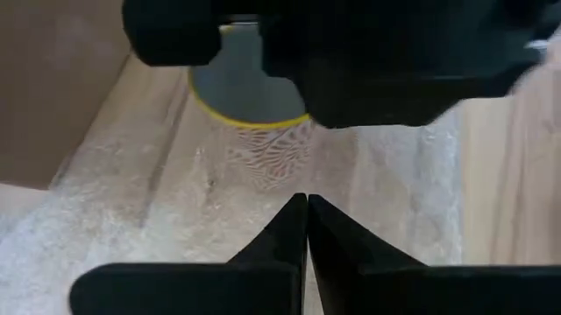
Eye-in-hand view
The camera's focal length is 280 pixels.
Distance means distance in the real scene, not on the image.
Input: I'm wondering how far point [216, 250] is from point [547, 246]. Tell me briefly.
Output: approx 29.0 cm
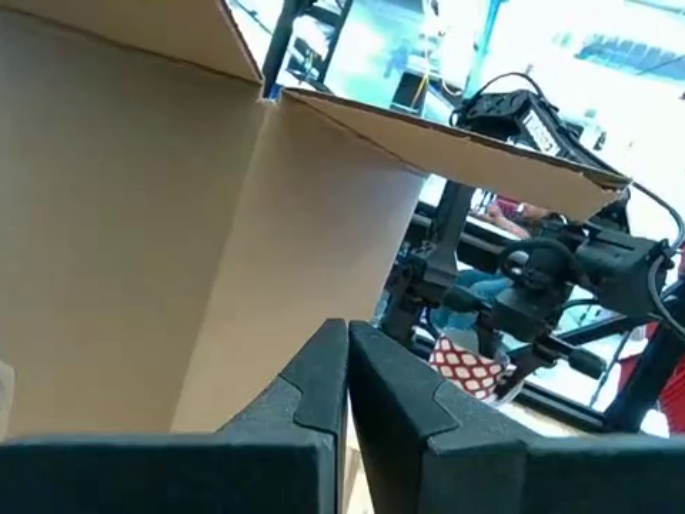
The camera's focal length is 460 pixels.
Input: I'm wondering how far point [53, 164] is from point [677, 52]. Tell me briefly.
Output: approx 438.7 cm
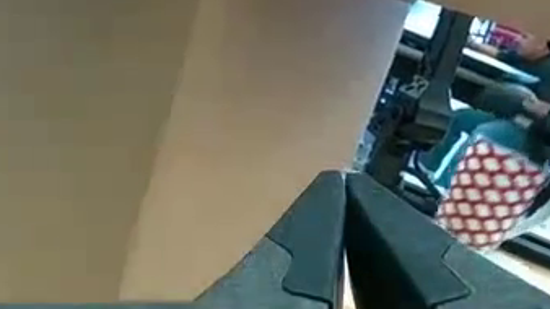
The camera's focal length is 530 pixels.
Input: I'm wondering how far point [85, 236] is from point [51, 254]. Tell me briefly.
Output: approx 2.3 cm
